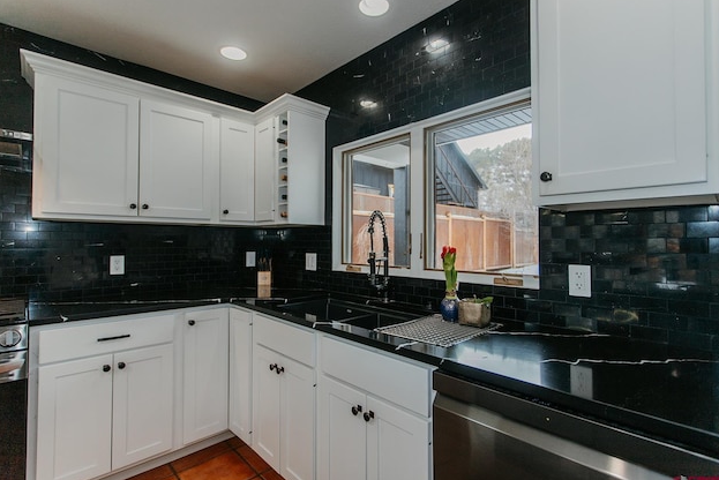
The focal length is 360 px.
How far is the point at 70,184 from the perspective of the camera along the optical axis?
2030 millimetres

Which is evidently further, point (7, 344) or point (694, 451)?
point (7, 344)

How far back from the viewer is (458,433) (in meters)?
1.05

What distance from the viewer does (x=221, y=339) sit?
7.39ft

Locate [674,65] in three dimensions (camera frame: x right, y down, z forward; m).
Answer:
(0.89, -0.49, 1.02)

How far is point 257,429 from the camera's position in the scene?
2.05m

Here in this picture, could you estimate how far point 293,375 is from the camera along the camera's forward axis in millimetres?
1782

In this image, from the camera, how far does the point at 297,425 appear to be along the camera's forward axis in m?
1.75

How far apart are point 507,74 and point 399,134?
2.21ft

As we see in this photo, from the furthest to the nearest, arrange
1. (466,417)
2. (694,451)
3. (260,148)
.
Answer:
(260,148)
(466,417)
(694,451)

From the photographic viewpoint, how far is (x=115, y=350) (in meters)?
1.88

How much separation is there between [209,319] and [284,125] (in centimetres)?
142

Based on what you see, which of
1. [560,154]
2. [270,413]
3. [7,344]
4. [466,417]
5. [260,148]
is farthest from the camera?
[260,148]

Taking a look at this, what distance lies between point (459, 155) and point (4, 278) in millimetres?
2671

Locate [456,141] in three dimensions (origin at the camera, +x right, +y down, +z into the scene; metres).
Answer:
(0.53, -0.54, 1.98)

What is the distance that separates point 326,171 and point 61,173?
158 centimetres

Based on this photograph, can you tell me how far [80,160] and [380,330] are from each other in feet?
6.46

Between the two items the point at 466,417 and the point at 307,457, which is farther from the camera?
the point at 307,457

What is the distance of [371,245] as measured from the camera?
7.60ft

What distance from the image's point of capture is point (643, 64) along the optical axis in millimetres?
1074

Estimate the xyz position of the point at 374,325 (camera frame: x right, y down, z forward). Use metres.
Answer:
(0.07, 0.42, 1.74)

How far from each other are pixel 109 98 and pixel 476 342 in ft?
7.96

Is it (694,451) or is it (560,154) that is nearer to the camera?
(694,451)
